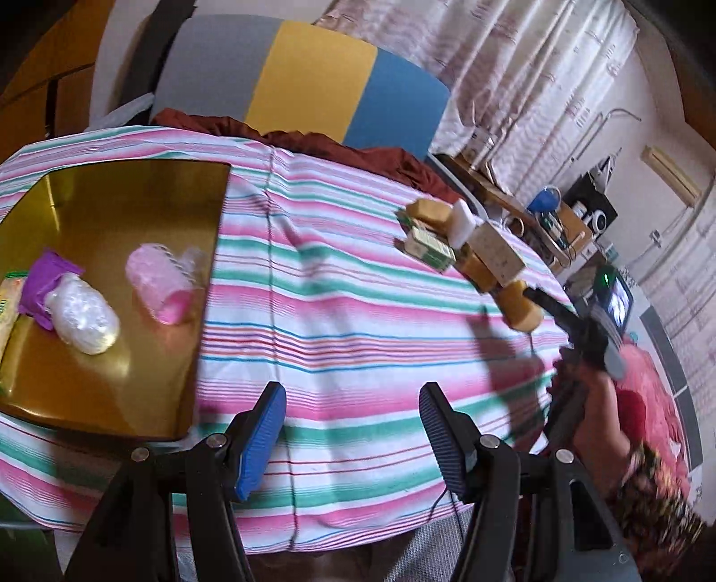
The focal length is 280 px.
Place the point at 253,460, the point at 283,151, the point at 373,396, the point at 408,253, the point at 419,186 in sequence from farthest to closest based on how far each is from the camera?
the point at 419,186, the point at 283,151, the point at 408,253, the point at 373,396, the point at 253,460

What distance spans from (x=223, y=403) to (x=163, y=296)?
8.1cm

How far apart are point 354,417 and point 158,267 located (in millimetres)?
182

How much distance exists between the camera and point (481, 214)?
795 mm

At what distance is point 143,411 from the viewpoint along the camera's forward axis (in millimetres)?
134

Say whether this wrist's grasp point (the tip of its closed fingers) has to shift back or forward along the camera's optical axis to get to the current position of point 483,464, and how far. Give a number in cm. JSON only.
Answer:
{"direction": "back", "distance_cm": 6.3}

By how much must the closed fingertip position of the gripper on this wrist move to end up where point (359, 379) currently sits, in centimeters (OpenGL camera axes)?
(0.6, -1.8, -8.5)

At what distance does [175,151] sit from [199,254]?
265 millimetres

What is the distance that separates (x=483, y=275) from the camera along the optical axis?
0.391 meters

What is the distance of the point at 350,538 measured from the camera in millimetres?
154

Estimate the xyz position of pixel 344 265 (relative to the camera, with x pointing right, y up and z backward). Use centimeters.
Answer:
(-0.7, 4.9, -28.1)

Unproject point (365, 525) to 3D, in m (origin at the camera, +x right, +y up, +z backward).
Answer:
(0.010, -0.155, -0.158)

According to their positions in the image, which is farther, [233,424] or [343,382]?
[343,382]

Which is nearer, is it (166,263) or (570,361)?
(166,263)

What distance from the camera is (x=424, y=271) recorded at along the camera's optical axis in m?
0.358

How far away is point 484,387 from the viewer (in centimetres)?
27.1

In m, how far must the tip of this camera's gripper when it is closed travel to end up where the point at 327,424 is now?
0.071

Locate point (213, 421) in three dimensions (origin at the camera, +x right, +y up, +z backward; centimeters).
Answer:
(-8.8, -6.9, -14.9)

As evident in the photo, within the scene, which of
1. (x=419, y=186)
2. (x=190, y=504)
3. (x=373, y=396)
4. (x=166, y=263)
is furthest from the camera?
(x=419, y=186)

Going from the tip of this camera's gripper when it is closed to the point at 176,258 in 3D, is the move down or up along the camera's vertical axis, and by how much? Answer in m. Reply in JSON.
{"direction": "up", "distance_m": 0.077}

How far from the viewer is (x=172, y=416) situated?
0.143m

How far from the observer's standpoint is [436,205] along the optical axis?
0.412 metres

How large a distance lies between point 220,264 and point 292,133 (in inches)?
14.97

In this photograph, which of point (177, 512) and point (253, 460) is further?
point (177, 512)

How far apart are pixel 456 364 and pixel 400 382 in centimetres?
8.2

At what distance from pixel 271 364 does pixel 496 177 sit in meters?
1.504

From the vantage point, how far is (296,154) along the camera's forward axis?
45.5 centimetres
